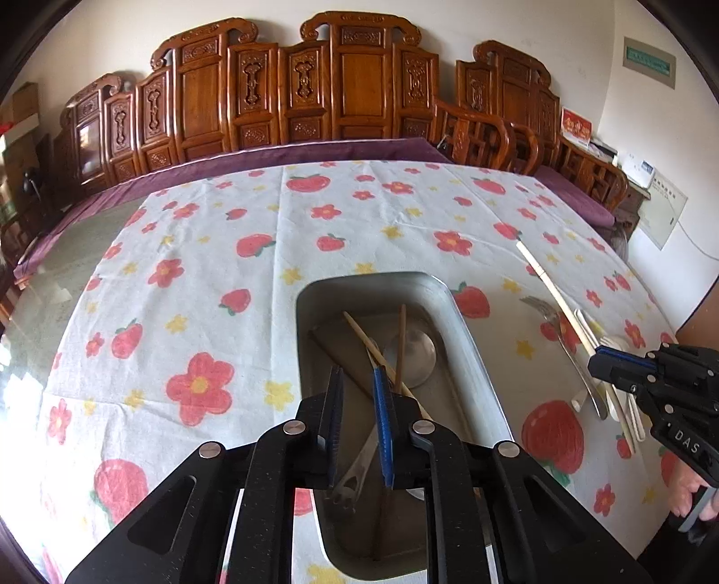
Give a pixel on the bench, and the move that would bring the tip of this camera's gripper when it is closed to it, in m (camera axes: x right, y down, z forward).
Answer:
(201, 97), offset (-0.677, -0.927, 0.653)

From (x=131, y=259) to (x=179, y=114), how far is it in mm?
1009

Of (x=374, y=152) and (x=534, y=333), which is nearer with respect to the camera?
(x=534, y=333)

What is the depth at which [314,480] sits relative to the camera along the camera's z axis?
0.215 ft

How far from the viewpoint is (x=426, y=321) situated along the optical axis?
0.835ft

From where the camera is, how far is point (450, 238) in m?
0.359

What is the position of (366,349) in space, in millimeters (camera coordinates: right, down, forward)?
(6, 37, 233)

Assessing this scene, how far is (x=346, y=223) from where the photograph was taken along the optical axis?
37.0 centimetres

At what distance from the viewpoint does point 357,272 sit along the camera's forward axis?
30.3cm

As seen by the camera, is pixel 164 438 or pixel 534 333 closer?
pixel 164 438

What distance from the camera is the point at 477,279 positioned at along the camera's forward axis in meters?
0.307

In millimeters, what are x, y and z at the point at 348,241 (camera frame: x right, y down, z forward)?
(-14, -81, 341)

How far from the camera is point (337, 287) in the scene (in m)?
0.224

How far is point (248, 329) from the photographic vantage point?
0.247 meters

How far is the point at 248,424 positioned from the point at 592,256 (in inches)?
23.23

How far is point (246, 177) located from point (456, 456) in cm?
57.2

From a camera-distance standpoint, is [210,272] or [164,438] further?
[210,272]

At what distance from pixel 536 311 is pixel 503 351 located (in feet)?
0.281
